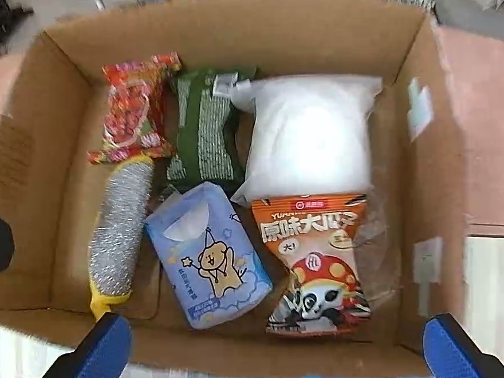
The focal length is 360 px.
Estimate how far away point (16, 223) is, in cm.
21.1
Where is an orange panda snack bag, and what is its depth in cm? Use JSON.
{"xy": [308, 232], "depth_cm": 22.8}
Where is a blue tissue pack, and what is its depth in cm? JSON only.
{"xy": [210, 261], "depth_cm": 22.3}
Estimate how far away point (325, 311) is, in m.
0.214
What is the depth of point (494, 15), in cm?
62.4
